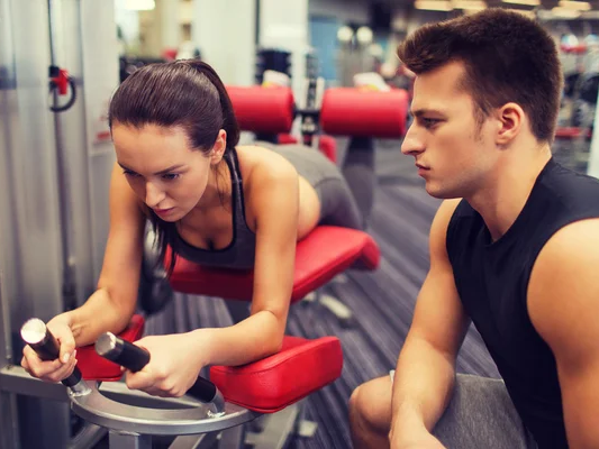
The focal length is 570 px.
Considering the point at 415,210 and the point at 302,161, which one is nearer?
the point at 302,161

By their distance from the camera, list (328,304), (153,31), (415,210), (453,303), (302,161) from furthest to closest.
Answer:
(153,31), (415,210), (328,304), (302,161), (453,303)

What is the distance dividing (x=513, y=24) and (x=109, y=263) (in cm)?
94

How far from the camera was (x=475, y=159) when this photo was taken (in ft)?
2.98

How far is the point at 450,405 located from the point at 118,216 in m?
0.82

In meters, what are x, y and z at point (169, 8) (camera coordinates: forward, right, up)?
(8.73, -2.01, 3.34)

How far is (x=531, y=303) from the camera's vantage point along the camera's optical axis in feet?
2.70

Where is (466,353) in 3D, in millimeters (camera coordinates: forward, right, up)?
(2303, 673, -517)

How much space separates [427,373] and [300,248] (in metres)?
0.65

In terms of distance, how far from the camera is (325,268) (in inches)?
60.1

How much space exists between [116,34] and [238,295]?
955 mm

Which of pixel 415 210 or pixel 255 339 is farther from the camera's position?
pixel 415 210

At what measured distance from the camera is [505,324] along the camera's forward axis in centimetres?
89

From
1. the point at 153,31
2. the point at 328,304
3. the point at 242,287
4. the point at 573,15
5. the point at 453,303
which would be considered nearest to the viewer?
the point at 453,303

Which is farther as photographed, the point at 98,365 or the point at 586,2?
the point at 586,2

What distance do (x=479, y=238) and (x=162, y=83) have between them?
64 cm

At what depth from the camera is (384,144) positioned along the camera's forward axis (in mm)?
8131

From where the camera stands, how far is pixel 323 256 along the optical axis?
5.19 ft

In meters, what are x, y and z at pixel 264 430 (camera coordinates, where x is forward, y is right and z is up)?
(1.66, -0.10, -0.60)

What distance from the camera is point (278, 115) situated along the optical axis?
2.16m

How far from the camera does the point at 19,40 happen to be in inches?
52.5

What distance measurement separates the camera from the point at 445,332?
3.69 feet

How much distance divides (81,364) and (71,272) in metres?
0.65
